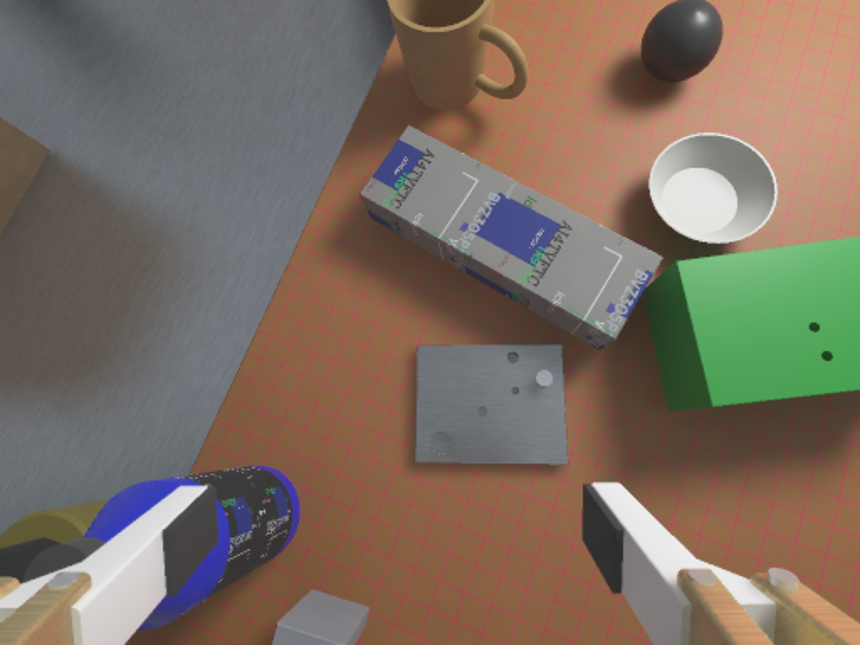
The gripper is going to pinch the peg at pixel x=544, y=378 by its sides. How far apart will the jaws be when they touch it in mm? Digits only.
12
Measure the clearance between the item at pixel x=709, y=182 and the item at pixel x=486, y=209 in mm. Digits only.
30
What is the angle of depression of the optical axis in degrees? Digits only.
76
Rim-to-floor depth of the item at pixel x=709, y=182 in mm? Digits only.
21
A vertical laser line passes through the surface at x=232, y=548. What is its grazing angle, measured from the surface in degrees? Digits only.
0
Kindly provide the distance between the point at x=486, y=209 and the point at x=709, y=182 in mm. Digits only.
178
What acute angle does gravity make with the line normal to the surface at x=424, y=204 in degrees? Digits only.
0
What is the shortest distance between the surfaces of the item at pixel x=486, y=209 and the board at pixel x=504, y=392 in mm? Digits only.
12
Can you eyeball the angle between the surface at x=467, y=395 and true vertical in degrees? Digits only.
90
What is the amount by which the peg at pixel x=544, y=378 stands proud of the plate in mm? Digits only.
9
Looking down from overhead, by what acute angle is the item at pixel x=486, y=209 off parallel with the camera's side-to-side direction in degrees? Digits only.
33
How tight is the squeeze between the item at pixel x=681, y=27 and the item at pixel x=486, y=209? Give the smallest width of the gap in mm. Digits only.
144
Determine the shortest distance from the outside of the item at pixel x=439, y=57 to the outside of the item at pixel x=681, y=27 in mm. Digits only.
100
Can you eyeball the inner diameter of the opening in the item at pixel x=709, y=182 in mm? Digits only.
84
